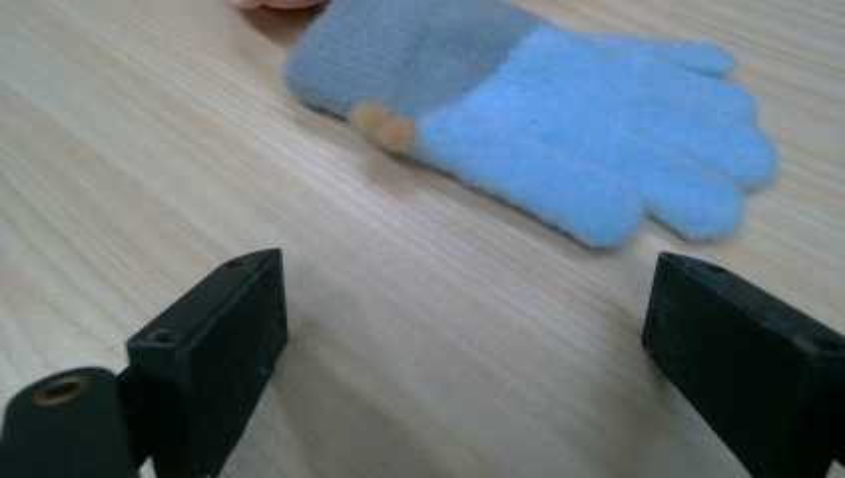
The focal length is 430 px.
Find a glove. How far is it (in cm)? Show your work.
Position in the image: (594, 126)
Endpoints: (288, 72), (776, 170)
Size in the image = sqrt((776 - 288)^2 + (170 - 72)^2) = 498 px
Actual size ≈ 14.3 cm
Distance = focal length * actual size / size in the image = 430 * 14.3 / 498 = 12.3 cm
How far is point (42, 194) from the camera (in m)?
0.123
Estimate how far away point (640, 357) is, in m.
0.100
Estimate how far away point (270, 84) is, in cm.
14.3
